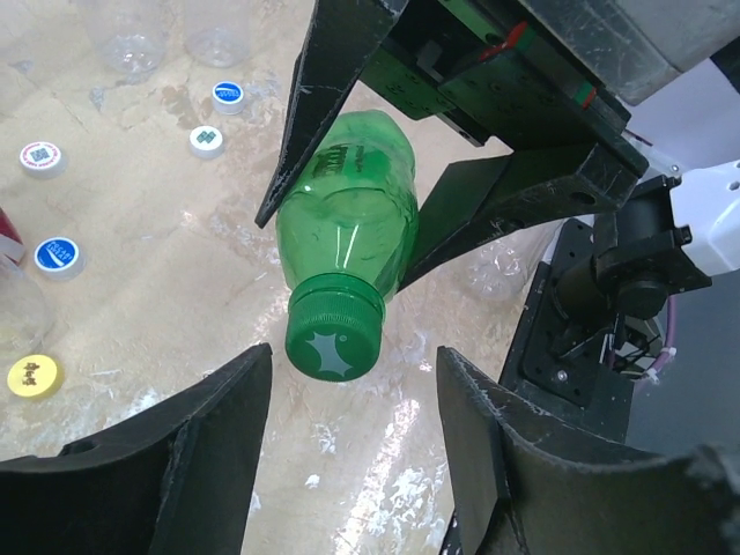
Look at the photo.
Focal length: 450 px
Compare the true physical dimensions of the bottle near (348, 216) and the yellow cap near (35, 378). Which is smaller? -> yellow cap
Is the white cap near (206, 139) too wide to go between the gripper's fingers at their full opening of 0.06 metres? Return a boolean. -> False
Could you check if the white cap near (206, 139) is to the left or right of the yellow cap near (35, 378) in this image? -> right
which direction does the bottle need to be dragged to reach the yellow cap near (35, 378), right or left? -> left
For reaching the yellow cap near (35, 378), does the bottle go up or down in the picture? -> down
